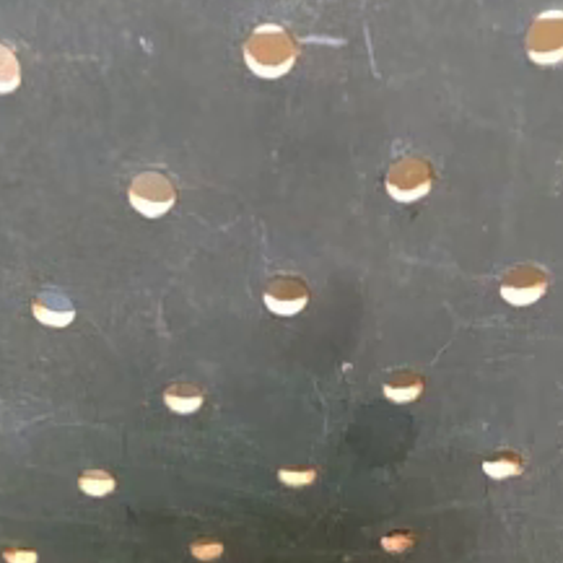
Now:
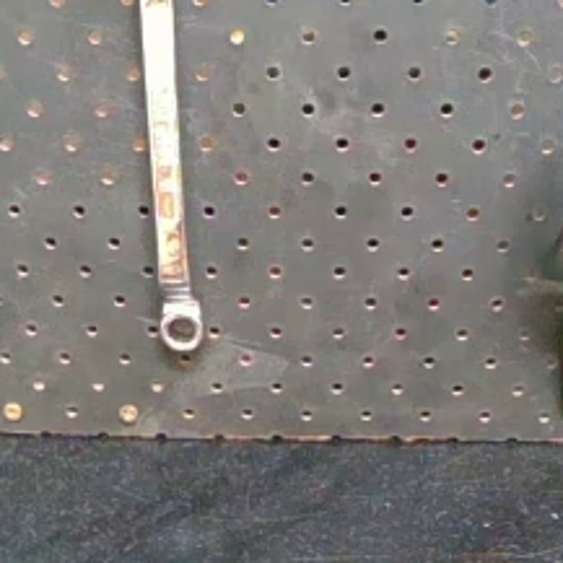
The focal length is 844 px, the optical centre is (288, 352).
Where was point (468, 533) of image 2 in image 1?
out of view
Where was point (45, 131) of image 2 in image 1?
out of view
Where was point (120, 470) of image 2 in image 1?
out of view
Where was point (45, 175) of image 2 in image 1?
out of view
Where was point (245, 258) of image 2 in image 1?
out of view
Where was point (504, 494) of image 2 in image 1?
out of view
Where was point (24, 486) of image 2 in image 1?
out of view
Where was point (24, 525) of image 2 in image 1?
out of view
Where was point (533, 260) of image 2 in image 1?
out of view
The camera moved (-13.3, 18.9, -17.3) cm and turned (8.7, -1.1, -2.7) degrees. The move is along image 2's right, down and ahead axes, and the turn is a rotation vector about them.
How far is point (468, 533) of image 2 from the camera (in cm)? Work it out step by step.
Match in image 1: out of view, so can't triangulate
Depth by eye ~ 32.5 cm
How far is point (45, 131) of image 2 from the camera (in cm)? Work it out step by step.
Match in image 1: out of view, so can't triangulate
Depth by eye ~ 32.3 cm
